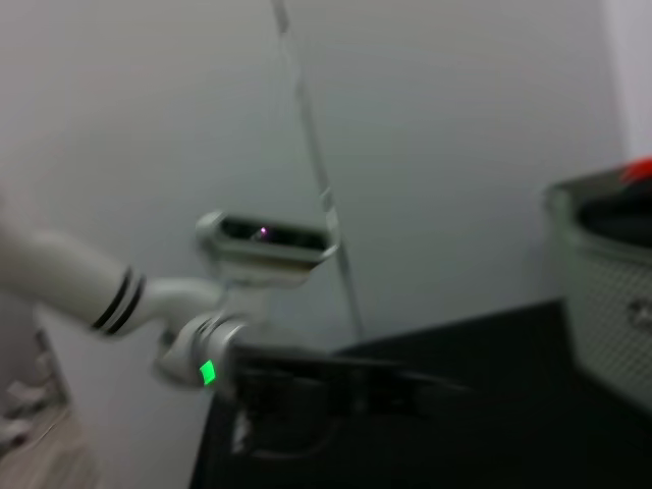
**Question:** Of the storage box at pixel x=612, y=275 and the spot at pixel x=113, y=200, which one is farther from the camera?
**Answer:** the spot at pixel x=113, y=200

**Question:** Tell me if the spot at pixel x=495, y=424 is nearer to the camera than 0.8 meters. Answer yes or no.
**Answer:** yes

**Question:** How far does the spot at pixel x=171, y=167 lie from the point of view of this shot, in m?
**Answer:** 0.716 meters

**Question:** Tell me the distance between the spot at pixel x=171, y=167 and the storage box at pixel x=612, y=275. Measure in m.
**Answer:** 0.478 meters

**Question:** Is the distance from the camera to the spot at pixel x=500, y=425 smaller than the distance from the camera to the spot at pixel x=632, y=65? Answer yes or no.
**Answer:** yes

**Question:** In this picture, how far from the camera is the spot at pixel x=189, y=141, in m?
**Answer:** 0.712 meters

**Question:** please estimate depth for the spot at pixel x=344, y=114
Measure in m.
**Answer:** 0.727 meters

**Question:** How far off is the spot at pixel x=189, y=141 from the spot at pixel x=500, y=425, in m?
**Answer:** 0.450 meters

